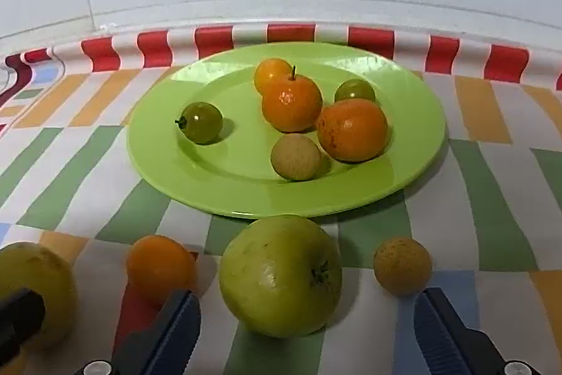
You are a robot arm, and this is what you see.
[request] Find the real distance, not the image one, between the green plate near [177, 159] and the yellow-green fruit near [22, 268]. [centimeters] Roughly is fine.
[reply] 12
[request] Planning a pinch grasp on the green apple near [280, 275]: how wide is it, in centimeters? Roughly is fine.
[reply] 5
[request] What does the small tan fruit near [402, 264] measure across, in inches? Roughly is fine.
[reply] 1
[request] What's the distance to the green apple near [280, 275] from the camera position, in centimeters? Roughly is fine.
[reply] 13
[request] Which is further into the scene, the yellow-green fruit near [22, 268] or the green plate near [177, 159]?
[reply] green plate
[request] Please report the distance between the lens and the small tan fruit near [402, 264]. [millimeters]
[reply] 159
